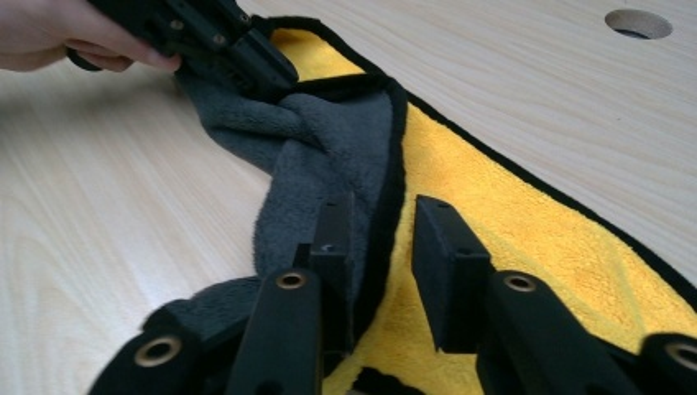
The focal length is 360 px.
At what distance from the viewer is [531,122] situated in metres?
0.24

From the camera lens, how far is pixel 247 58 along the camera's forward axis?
21.5 centimetres

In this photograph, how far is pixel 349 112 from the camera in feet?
0.72

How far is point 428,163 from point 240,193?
0.377 feet

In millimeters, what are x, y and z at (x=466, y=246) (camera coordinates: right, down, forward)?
(25, 10, 77)

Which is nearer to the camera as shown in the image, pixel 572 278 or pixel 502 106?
pixel 572 278

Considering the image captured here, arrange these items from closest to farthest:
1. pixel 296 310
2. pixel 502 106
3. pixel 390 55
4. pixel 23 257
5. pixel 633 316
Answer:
pixel 296 310, pixel 633 316, pixel 23 257, pixel 502 106, pixel 390 55

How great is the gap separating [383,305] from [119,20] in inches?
7.95

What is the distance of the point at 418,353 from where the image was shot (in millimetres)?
146

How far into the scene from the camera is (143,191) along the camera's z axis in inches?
8.61

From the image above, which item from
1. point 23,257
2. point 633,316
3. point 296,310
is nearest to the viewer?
point 296,310

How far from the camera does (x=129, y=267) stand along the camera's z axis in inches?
7.41

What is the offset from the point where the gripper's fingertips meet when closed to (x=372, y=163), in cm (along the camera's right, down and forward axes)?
(0.4, -2.4, 7.7)

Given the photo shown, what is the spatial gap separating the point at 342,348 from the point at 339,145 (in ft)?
0.44

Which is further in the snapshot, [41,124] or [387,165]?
[41,124]

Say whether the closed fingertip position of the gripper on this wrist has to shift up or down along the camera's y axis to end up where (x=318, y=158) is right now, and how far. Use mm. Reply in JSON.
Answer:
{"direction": "up", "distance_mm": 29}

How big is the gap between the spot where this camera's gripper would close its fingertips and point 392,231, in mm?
53

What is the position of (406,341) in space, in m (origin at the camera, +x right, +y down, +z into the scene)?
(0.025, 0.061, 0.151)

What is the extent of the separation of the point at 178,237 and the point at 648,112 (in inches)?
12.10

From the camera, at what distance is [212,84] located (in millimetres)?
240

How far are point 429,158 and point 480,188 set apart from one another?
1.40 inches

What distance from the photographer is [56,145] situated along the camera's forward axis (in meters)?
0.25

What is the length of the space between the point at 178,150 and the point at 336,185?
11.9 cm

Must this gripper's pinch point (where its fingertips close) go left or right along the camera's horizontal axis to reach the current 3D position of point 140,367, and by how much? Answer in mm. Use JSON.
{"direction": "left", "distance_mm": 39}

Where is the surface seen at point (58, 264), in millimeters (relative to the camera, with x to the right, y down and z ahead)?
(-157, 36, 192)

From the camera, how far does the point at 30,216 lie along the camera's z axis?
8.34 inches
